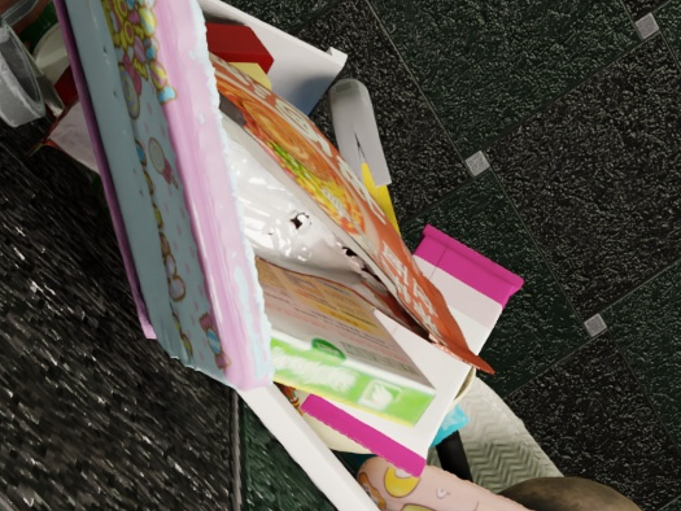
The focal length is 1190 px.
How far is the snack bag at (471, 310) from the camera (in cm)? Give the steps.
Edges: (483, 254), (348, 453)
True size across the view ≈ 13.3 cm
Size in pixels = √((483 - 348)² + (453 - 254)²) = 240 px
Distance from the camera = focal length × true size / size in pixels = 1190 × 13.3 / 240 = 65.9 cm
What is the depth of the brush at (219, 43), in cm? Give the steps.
Edges: (53, 82), (270, 53)
True size across the view ≈ 13.3 cm
Size in pixels = √((270 - 53)² + (82 - 53)²) = 219 px
Distance from the camera = focal length × true size / size in pixels = 1190 × 13.3 / 219 = 72.3 cm
